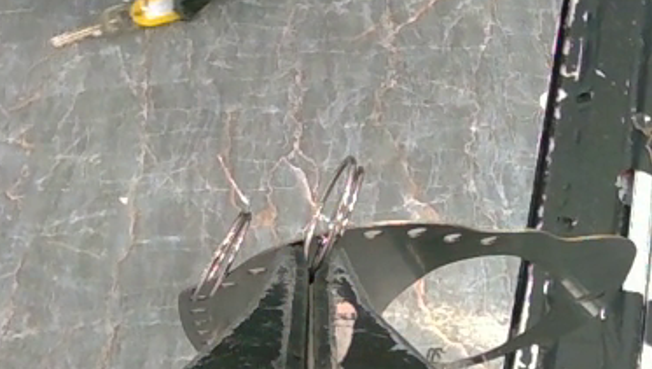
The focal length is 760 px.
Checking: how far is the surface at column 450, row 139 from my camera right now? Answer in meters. 0.421m or so.
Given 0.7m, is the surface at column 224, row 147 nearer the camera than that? Yes
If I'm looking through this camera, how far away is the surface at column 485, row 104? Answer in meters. 0.430m.
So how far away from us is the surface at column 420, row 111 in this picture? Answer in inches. It's 16.9in away.
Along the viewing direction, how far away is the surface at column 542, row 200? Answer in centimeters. The depth is 40.8cm.
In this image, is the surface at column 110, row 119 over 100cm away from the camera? No
